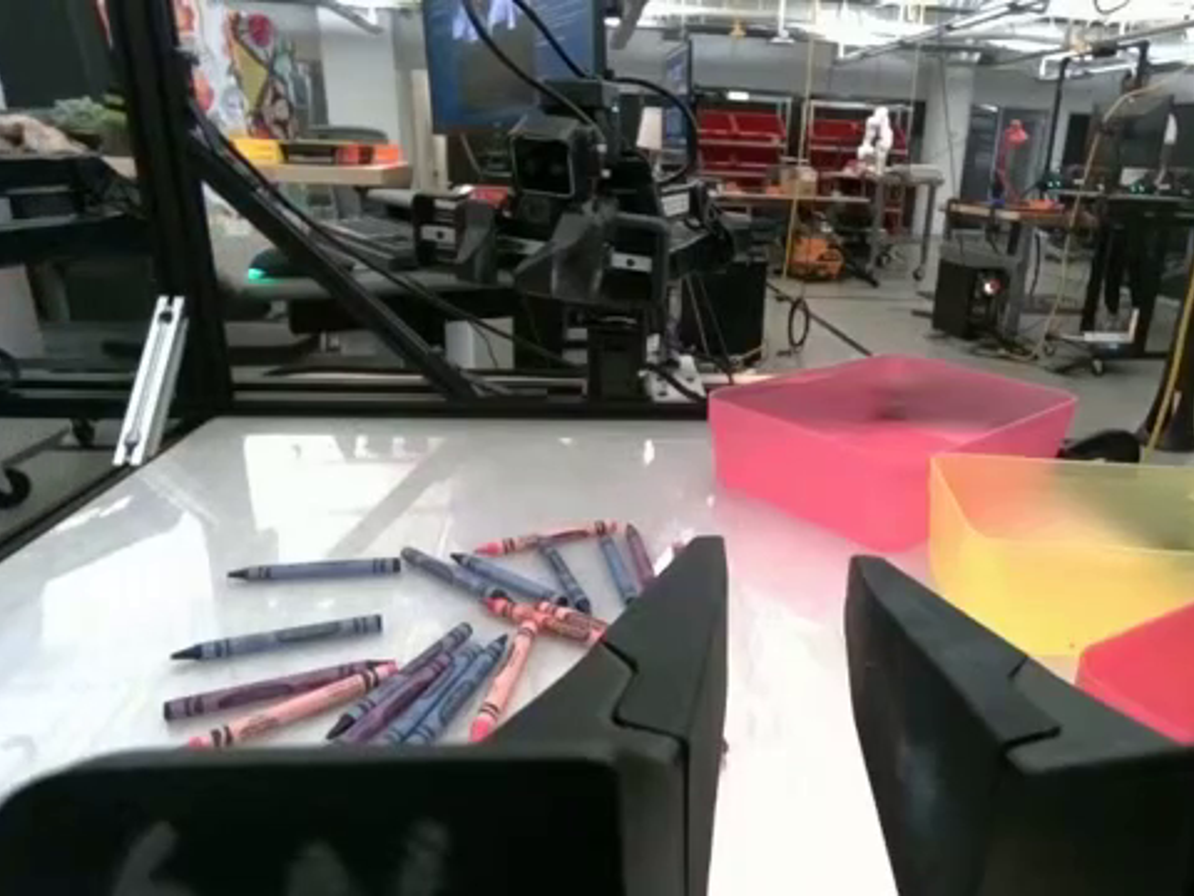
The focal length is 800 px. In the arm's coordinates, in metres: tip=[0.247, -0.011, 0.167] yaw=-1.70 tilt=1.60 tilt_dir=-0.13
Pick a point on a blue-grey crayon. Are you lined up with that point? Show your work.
Blue-grey crayon: at (327, 571)
Where the gripper would land if lowered vertically: below the picture
Gap right in the picture ≈ -0.219 m
Gap up in the picture ≈ 0.301 m
Picture right, in the arm's axes = (cos(yaw), sin(yaw)) = (cos(-1.70), sin(-1.70)) = (-0.129, -0.992)
Picture up, in the arm's axes = (-sin(yaw), cos(yaw)) = (0.992, -0.129)
Move = gap right * picture right + gap up * picture up = -0.219 * (-0.129, -0.992) + 0.301 * (0.992, -0.129) = (0.327, 0.178) m
New position = tip + move = (0.247, -0.011) + (0.327, 0.178) = (0.574, 0.167) m
Length of the move = sqrt(0.327^2 + 0.178^2) = 0.372 m
Lined up (within 0.02 m)? 0.372 >= 0.02, so no
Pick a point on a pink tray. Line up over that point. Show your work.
Pink tray: at (846, 476)
Where the gripper would land if lowered vertically: below the picture
Gap right in the picture ≈ 0.083 m
Gap up in the picture ≈ 0.399 m
Picture right, in the arm's axes = (cos(yaw), sin(yaw)) = (cos(-1.70), sin(-1.70)) = (-0.129, -0.992)
Picture up, in the arm's axes = (-sin(yaw), cos(yaw)) = (0.992, -0.129)
Move = gap right * picture right + gap up * picture up = 0.083 * (-0.129, -0.992) + 0.399 * (0.992, -0.129) = (0.385, -0.134) m
New position = tip + move = (0.247, -0.011) + (0.385, -0.134) = (0.632, -0.145) m
Length of the move = sqrt(0.385^2 + (-0.134)^2) = 0.408 m
Lined up already (within 0.02 m)? 0.408 >= 0.02, so no
